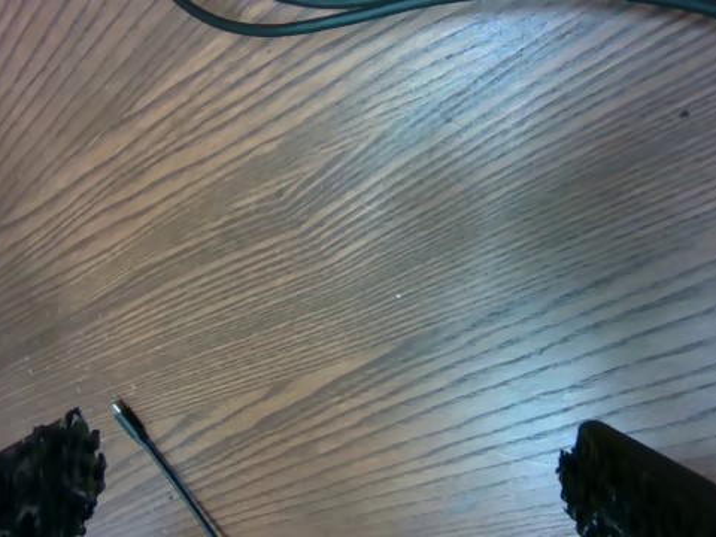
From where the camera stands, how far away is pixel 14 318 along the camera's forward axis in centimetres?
32.8

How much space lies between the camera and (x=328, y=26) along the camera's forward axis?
0.635 ft

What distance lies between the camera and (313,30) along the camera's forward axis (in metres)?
0.197

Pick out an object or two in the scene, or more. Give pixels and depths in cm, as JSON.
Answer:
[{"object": "connector", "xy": [124, 416], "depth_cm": 31.5}]

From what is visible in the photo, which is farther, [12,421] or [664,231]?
[12,421]

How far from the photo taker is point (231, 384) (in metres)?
0.279

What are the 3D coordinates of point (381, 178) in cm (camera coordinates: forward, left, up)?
(20.9, -1.0, 3.9)

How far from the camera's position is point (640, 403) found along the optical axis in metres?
0.204

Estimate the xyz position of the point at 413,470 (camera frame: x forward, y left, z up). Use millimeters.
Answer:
(255, -29, -106)

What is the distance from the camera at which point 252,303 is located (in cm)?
25.4

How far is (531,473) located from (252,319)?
0.157 m

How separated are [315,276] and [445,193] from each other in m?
0.075

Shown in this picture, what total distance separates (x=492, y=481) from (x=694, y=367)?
0.105 meters

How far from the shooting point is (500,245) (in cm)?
20.1

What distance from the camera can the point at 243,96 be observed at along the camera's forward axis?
0.711 ft

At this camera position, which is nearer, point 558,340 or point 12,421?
point 558,340

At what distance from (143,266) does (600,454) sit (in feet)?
0.819

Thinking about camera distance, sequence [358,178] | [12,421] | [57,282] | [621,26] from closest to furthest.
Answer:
[621,26]
[358,178]
[57,282]
[12,421]
